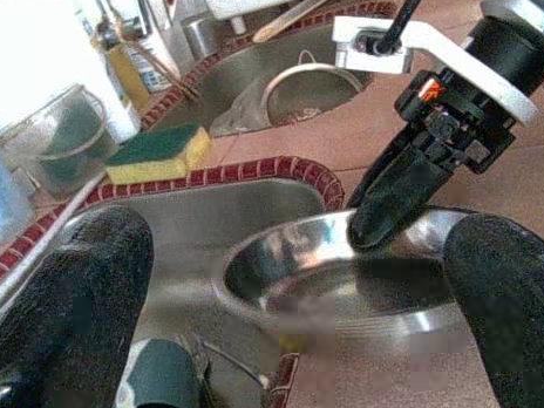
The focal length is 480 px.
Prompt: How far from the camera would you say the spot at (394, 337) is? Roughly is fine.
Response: roughly 190 mm

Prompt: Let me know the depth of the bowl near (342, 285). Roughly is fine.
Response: roughly 269 mm

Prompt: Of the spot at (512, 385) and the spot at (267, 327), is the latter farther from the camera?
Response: yes

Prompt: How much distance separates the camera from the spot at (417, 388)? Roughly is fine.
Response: roughly 208 mm

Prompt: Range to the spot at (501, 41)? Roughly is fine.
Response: roughly 241 mm

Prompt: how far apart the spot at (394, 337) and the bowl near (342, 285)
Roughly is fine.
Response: roughly 79 mm

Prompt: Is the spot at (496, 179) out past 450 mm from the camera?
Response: no

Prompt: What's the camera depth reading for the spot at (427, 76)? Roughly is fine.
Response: roughly 253 mm

